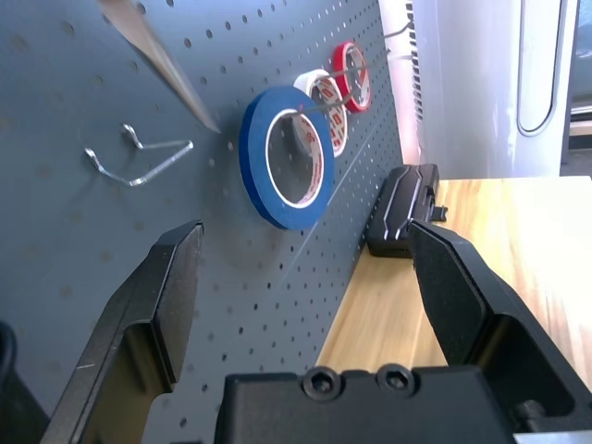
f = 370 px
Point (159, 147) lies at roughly 20.7 cm from the camera.
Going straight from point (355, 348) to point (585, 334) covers 22.3 cm.
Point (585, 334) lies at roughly 34.8 cm from the camera.
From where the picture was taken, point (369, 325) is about 42.2 cm away.
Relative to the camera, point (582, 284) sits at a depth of 39.2 cm.
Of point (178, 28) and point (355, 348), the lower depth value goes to point (178, 28).
